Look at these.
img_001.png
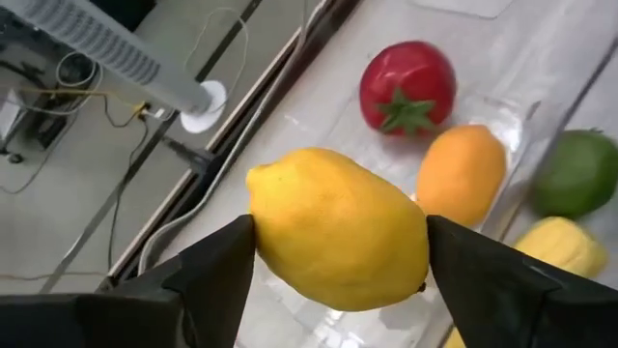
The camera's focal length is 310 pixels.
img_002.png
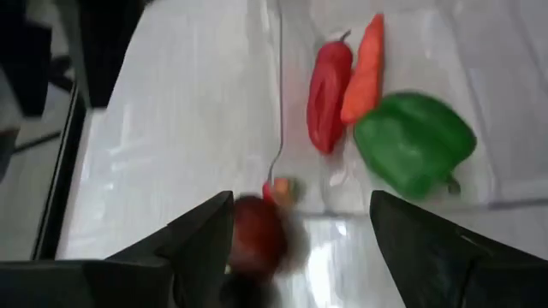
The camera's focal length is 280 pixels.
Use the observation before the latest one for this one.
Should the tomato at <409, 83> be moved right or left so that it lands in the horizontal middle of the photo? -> left
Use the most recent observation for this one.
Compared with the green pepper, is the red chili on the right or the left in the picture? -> left
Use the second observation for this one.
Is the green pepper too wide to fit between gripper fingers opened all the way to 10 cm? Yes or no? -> no
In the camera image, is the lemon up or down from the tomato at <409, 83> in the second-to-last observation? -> down
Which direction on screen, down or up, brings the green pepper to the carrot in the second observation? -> up
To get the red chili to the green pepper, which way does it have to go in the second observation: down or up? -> down
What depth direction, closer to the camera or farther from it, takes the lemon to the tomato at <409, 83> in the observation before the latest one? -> farther
